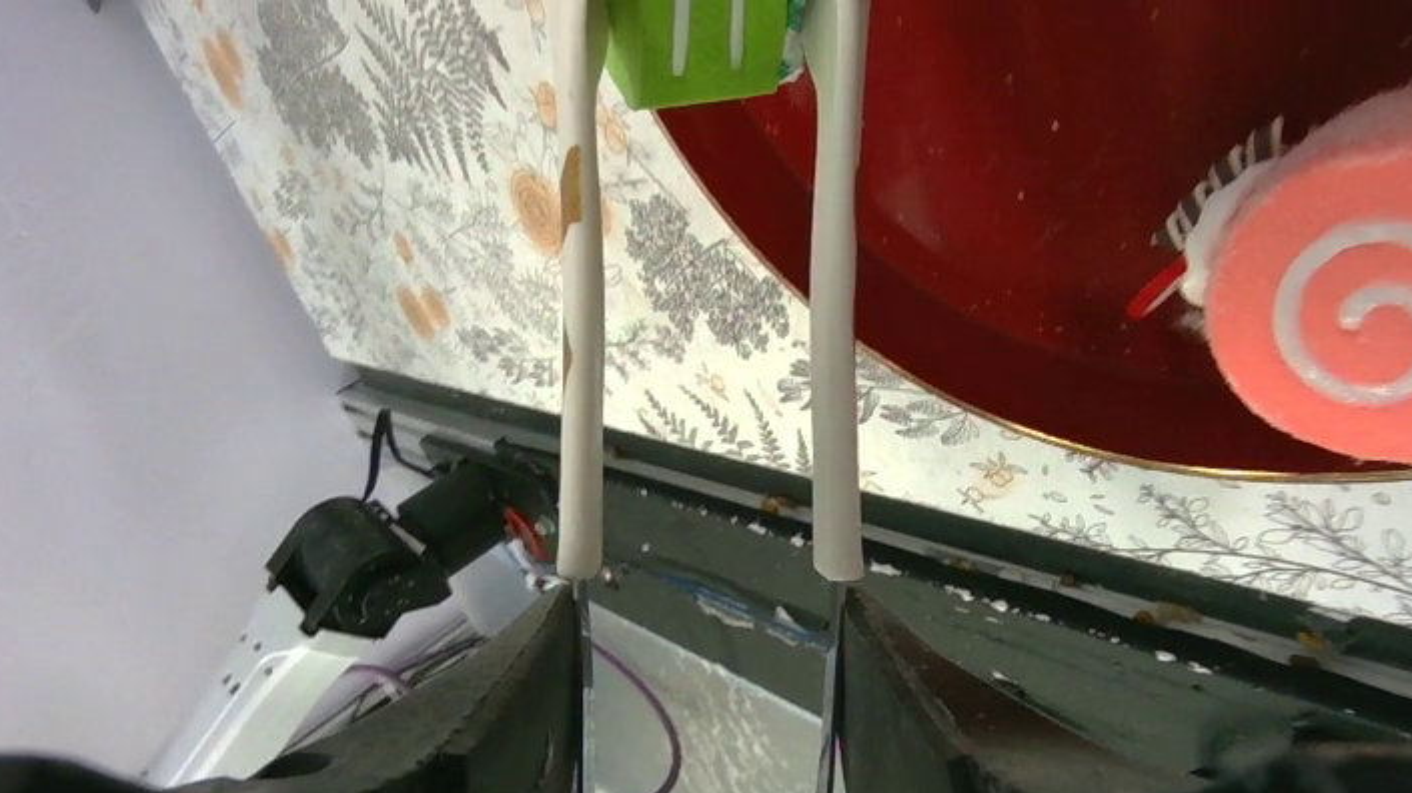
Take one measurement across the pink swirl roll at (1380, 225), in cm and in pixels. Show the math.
Actual size ≈ 6.0 cm
Edge pixels: (1380, 97), (1380, 459)
Size in pixels = 459 - 97 = 362 px
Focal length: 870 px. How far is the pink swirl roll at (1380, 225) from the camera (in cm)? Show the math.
Distance from the camera = focal length × actual size / size in pixels = 870 × 6.0 / 362 = 14.4 cm
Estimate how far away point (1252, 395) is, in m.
0.162
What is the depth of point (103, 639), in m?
0.752
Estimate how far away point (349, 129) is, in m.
0.485
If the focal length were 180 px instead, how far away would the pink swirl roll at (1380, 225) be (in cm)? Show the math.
Distance from the camera = focal length × actual size / size in pixels = 180 × 6.0 / 362 = 3.0 cm
